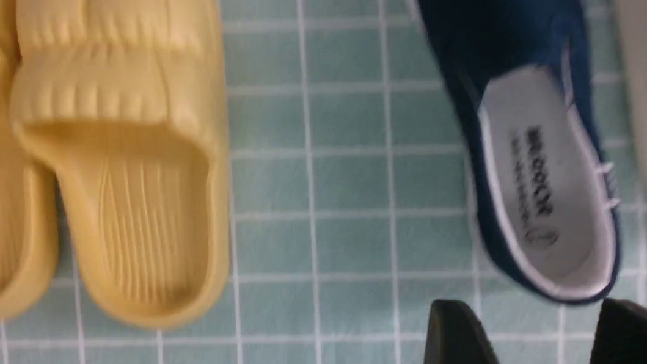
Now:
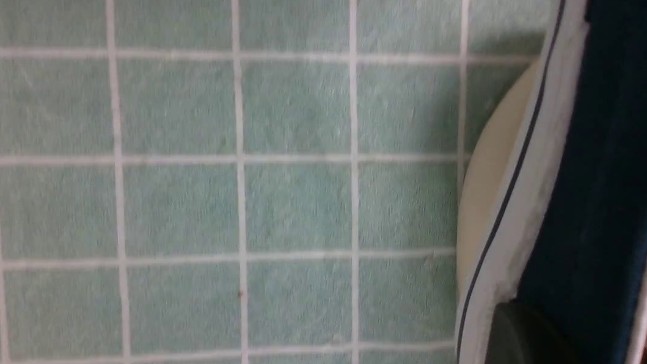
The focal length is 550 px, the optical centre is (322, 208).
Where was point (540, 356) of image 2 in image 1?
on the gripper
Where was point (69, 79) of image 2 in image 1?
out of view
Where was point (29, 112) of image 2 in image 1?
out of view
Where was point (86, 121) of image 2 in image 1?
out of view
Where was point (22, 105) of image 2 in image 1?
out of view
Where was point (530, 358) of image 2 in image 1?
on the gripper
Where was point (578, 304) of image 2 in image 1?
on the gripper
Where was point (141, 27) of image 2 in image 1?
out of view
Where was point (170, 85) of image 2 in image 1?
out of view
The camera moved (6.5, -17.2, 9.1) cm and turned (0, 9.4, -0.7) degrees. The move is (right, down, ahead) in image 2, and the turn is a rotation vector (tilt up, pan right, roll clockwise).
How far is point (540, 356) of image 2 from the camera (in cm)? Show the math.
Match in image 1: it moves with the camera, so can't triangulate
Depth by eye ≈ 9.4 cm
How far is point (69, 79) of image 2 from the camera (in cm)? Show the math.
Match in image 1: out of view, so can't triangulate
Depth by eye ≈ 21.5 cm
